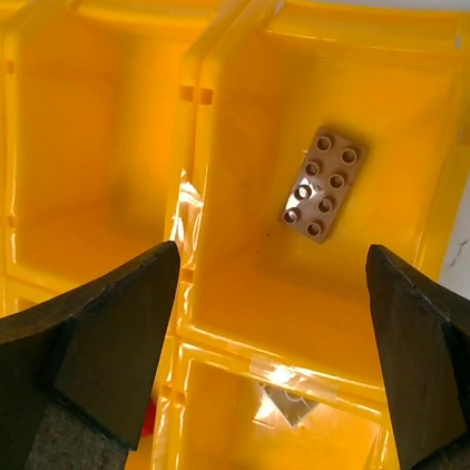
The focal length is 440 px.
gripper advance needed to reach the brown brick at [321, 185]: 0.090 m
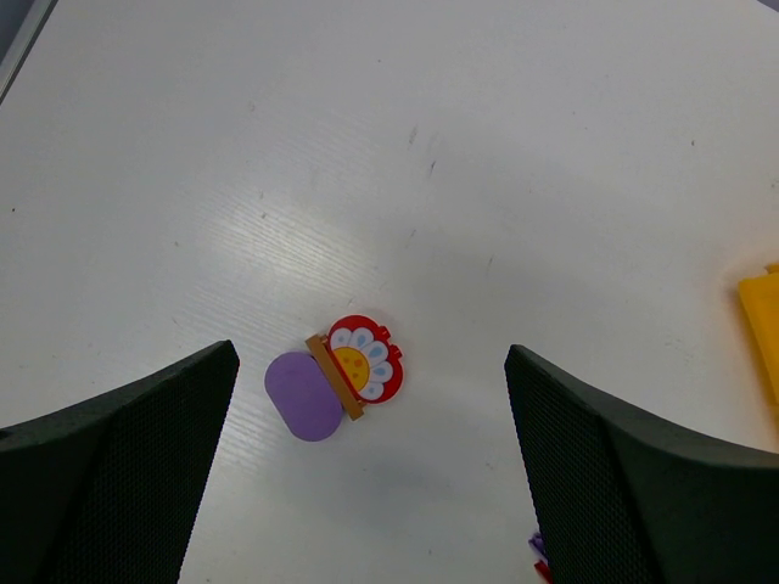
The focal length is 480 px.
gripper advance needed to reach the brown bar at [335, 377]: 0.080 m
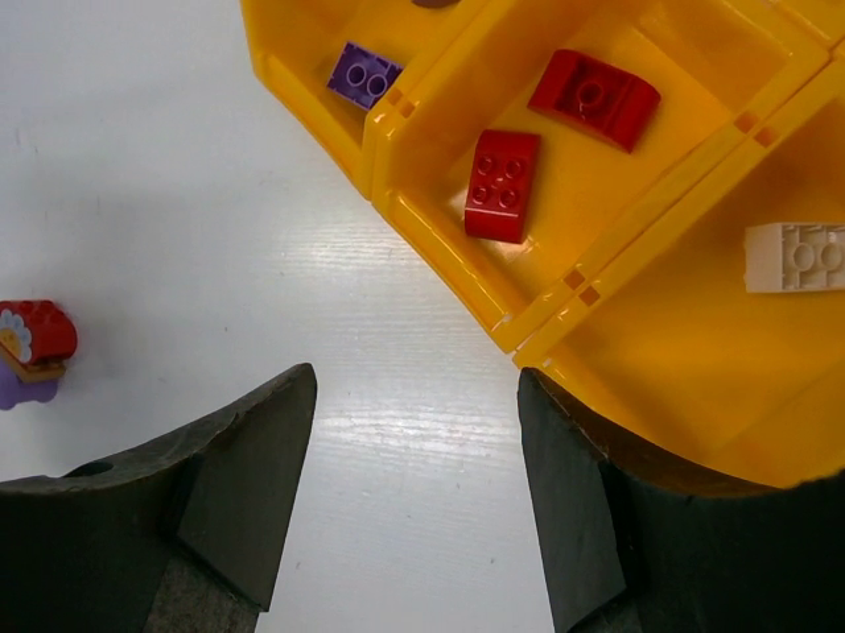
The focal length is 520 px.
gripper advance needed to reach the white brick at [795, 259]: 0.093 m
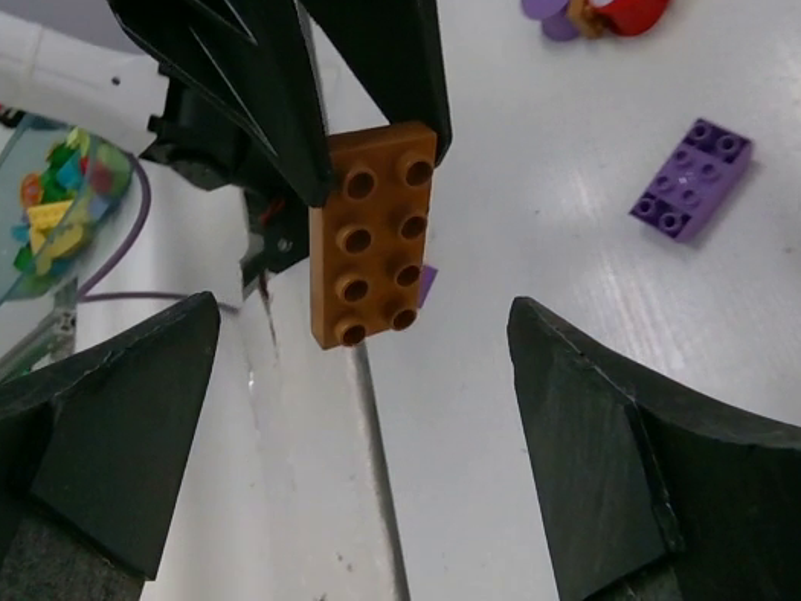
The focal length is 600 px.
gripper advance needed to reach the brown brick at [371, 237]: 0.015 m
